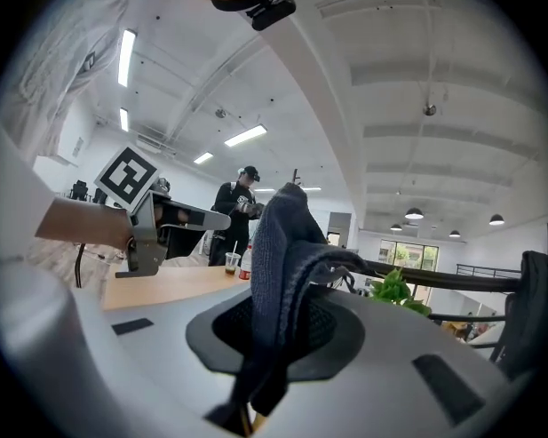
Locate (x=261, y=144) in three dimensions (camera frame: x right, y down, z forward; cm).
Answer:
(-39.3, -232.7, 385.5)

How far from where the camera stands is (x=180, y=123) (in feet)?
9.560

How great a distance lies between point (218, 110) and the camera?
187.1 cm

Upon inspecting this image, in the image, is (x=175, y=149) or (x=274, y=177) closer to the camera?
(x=175, y=149)

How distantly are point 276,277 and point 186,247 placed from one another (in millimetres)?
191

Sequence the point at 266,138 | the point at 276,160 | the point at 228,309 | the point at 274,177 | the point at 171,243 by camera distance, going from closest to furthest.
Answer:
the point at 228,309 < the point at 171,243 < the point at 266,138 < the point at 276,160 < the point at 274,177

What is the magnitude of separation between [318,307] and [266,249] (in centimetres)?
4.7

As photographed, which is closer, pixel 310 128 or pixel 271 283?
pixel 271 283

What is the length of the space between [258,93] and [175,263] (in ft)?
12.613

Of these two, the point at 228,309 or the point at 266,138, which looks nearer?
the point at 228,309

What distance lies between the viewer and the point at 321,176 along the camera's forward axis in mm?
4979

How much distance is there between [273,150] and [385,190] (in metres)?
4.413

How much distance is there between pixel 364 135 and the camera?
2.481 metres

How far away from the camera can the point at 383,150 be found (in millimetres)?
2666

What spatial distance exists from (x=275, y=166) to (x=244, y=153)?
4.274ft

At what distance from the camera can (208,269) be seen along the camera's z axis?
74.9 centimetres

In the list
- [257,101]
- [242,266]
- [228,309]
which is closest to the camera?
[228,309]

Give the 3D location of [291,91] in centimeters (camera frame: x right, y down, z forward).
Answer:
(33.3, -245.7, 197.4)

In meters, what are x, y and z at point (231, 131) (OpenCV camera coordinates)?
(-1.251, -2.559, 3.405)

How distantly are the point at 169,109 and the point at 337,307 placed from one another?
460.6 centimetres

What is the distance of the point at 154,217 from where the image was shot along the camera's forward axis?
121 mm

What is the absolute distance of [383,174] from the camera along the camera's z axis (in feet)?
11.248

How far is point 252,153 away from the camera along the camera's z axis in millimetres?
4394
